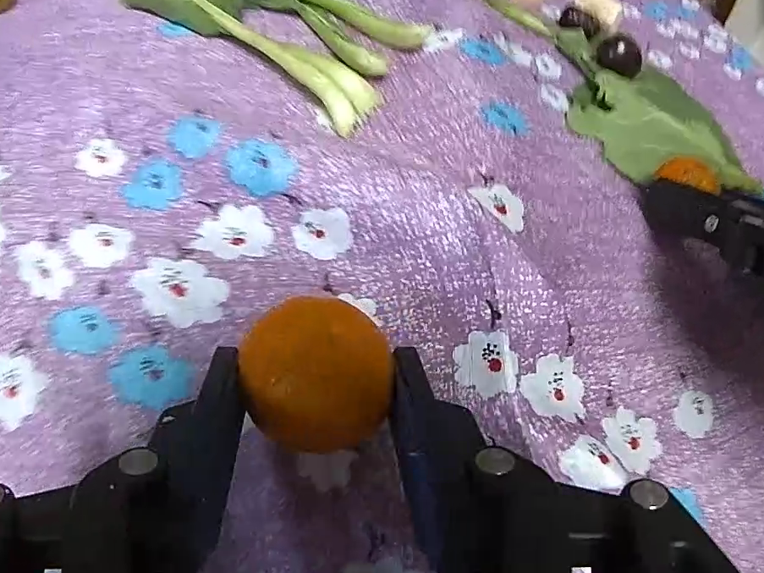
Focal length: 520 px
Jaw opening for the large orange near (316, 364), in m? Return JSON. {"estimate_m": 0.033}
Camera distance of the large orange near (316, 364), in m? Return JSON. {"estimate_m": 0.103}
